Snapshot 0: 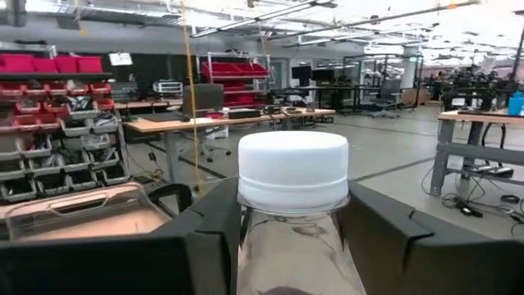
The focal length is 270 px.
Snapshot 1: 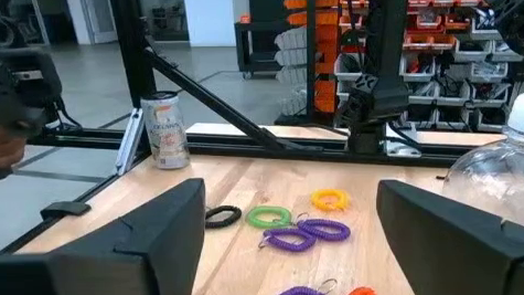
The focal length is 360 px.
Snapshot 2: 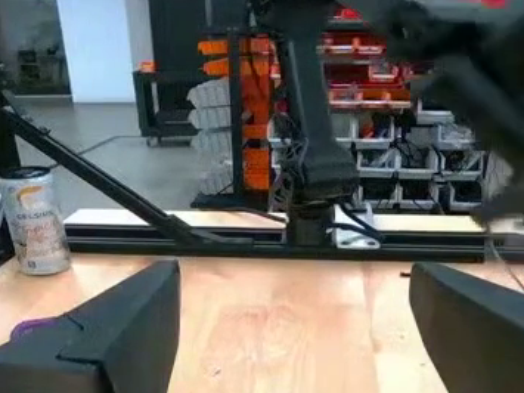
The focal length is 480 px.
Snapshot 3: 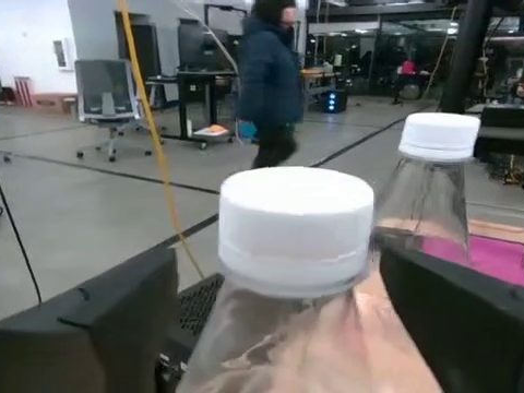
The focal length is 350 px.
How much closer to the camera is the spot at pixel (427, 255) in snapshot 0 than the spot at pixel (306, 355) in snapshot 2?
46.7 cm.

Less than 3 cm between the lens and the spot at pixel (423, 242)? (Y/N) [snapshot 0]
N.

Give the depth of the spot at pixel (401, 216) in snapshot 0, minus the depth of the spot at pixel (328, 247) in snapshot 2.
-64.2 cm.

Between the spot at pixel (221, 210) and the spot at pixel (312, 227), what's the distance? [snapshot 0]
3.1 cm.

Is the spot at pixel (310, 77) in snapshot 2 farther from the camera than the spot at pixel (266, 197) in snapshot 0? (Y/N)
Y.

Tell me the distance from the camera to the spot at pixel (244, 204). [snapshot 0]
9.2 cm.

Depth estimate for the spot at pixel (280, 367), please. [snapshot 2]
50.6 cm.

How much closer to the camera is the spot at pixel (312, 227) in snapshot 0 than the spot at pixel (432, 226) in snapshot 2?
69.4 cm.

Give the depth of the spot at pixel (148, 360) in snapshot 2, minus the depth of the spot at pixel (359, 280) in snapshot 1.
-33.1 cm.

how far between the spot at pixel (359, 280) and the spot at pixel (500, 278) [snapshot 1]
36.9 cm.

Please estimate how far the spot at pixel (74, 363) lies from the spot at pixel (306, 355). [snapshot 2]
49.1 cm.

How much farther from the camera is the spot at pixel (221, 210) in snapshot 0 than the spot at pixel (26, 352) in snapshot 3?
3.2 cm.

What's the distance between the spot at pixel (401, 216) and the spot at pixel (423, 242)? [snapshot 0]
1.2 cm.

